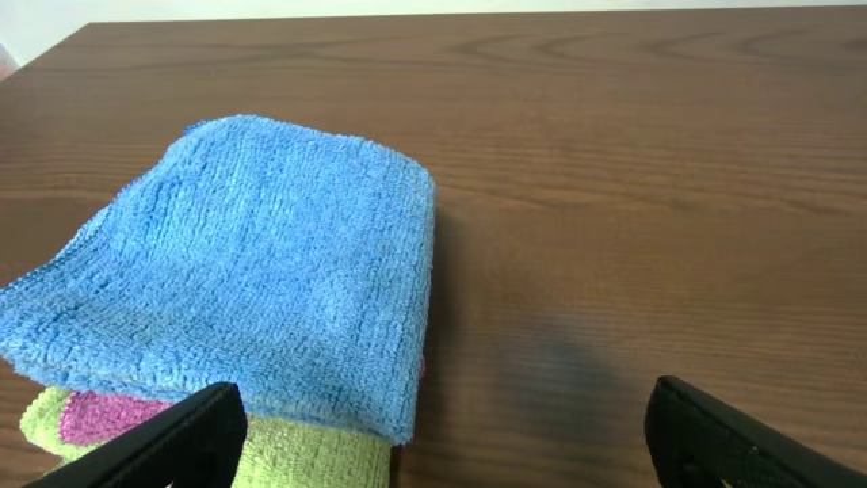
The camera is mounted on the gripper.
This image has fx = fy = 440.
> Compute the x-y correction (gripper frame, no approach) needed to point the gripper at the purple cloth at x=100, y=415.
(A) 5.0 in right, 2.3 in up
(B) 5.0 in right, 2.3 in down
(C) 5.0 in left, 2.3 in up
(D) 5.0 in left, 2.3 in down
(D) 5.0 in left, 2.3 in down
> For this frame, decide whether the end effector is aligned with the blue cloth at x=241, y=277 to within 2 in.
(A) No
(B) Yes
(A) No
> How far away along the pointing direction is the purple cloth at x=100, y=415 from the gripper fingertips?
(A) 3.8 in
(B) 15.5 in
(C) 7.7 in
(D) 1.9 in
(D) 1.9 in
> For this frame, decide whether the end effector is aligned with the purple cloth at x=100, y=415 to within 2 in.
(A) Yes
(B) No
(B) No
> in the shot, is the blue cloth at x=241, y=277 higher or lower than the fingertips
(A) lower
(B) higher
(B) higher
